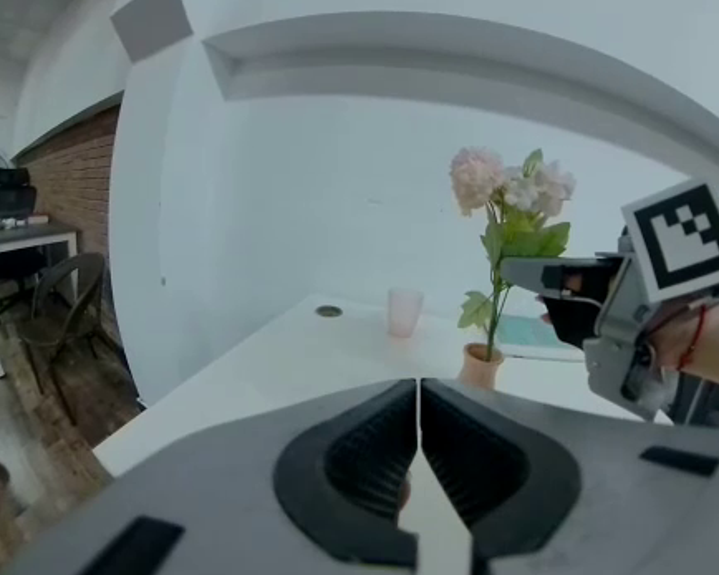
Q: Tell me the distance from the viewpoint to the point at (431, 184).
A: 58.3 centimeters
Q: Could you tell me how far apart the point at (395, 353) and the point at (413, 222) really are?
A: 33.5 centimeters
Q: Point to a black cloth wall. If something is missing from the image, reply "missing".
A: missing
